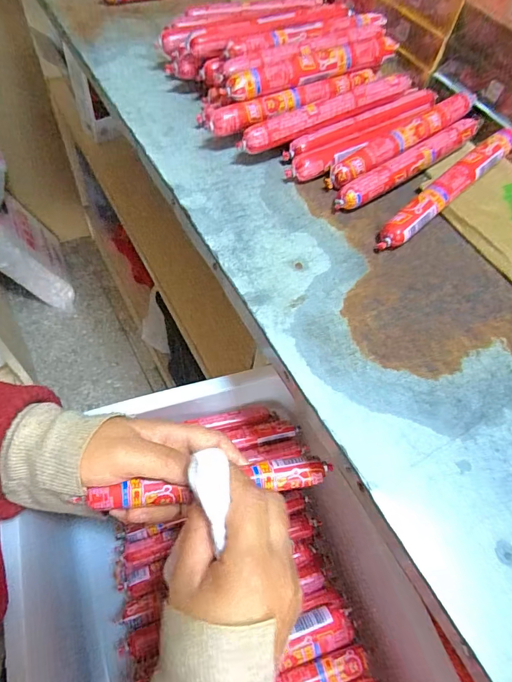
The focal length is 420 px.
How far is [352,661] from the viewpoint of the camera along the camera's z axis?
0.992 ft

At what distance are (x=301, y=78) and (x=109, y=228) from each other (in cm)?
93.8

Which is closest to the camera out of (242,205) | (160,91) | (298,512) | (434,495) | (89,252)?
(434,495)

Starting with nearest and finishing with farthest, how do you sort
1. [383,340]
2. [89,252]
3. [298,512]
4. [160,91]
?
[383,340] → [298,512] → [160,91] → [89,252]

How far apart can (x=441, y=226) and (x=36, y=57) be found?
3.303ft

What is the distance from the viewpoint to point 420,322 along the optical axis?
27.6 cm

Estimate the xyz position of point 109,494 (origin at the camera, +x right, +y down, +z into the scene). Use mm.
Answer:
(-91, 95, 254)

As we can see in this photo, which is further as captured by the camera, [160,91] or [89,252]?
[89,252]

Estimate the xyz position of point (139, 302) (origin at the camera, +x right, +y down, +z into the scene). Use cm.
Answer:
(-33.9, -11.2, 121.0)

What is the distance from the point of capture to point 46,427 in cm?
26.1

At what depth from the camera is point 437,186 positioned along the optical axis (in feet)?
1.04

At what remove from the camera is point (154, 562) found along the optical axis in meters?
0.32

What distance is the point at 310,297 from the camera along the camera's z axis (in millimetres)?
279

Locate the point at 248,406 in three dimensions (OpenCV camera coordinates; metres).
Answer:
(-0.007, 0.061, 0.387)

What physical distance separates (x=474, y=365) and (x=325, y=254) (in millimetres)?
121

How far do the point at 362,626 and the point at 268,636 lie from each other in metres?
0.17

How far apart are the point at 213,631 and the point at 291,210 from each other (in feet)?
0.90

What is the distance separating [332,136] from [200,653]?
1.190 feet

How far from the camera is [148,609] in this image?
0.30 m

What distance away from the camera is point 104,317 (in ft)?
4.02

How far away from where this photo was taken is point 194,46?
360 millimetres

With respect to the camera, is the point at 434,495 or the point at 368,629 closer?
the point at 434,495
